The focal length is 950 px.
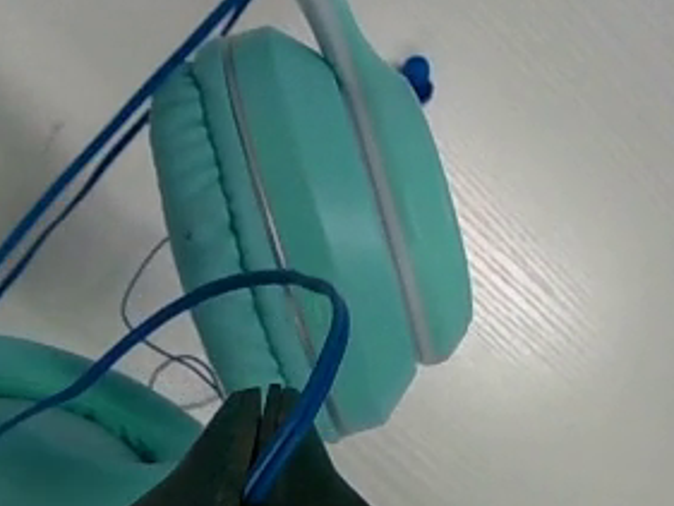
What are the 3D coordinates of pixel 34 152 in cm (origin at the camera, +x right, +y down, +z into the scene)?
(-11.5, -3.8, 35.7)

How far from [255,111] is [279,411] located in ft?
0.241

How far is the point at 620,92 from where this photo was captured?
425mm

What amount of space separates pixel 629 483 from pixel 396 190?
292mm

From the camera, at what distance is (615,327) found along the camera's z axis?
0.425 meters

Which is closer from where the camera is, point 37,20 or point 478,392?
point 37,20

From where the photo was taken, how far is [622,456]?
16.74 inches

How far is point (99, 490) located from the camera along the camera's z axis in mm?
203

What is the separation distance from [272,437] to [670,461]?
36.0cm

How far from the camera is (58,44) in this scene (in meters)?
0.360

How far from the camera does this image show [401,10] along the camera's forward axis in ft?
1.304

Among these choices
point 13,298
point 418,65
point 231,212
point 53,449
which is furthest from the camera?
point 418,65

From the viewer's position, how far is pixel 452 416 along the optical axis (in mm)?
403

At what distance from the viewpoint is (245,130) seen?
0.598ft

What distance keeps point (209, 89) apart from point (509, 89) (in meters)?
0.249

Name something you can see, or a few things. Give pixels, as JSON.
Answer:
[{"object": "thin blue cable", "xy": [82, 159]}]

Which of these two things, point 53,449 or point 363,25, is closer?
point 53,449

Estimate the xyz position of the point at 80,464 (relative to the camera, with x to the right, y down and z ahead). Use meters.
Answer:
(-0.057, 0.047, 0.206)
